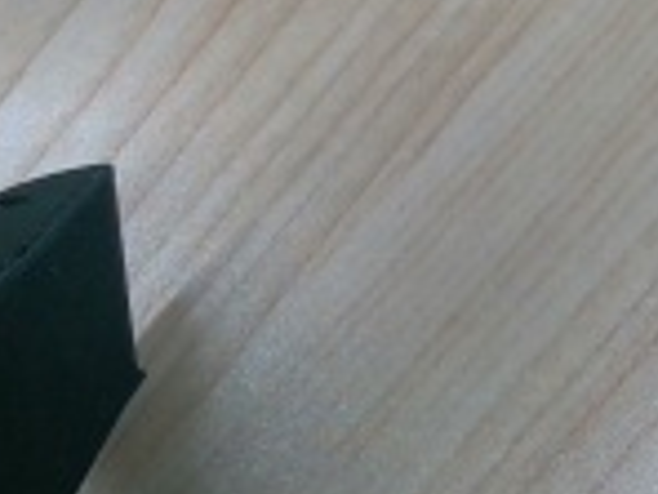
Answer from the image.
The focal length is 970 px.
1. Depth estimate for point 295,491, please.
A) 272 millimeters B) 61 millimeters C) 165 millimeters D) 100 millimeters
D
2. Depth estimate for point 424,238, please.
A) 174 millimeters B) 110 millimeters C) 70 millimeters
B
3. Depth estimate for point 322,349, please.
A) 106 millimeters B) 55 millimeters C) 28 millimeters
A
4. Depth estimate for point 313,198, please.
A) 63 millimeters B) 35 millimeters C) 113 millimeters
C
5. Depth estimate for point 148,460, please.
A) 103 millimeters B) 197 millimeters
A
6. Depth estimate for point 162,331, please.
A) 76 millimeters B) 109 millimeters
B
